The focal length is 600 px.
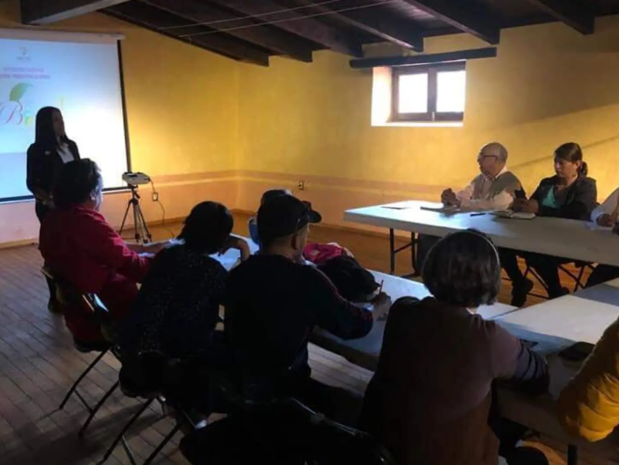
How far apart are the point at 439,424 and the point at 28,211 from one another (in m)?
6.31

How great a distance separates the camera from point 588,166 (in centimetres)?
497

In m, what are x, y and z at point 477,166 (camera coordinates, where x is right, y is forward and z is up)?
(1.62, 5.68, 0.63)

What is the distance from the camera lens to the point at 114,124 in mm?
7002

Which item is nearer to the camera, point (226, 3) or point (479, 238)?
point (479, 238)

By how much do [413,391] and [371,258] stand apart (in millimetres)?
4326

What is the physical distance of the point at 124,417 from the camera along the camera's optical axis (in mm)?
2810

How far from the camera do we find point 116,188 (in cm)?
713

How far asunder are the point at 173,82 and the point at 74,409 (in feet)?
17.7

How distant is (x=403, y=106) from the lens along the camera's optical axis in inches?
257

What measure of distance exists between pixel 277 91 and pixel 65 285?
5623 millimetres

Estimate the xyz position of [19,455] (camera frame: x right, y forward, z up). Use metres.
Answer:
(-1.19, 2.53, -0.91)

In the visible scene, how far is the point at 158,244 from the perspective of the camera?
2.78 metres

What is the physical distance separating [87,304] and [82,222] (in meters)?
0.34

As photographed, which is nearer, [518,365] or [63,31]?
[518,365]

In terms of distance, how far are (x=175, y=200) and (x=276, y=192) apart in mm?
5837

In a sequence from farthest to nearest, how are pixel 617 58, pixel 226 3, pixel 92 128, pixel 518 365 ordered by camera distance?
1. pixel 92 128
2. pixel 226 3
3. pixel 617 58
4. pixel 518 365

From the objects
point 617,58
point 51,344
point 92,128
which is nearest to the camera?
point 51,344

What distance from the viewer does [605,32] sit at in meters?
4.70

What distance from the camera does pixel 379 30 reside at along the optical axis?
18.1ft

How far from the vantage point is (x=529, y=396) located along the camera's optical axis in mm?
1360

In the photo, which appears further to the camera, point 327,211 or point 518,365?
point 327,211

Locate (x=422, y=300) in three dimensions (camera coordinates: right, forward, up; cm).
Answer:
(26, 134, -15)
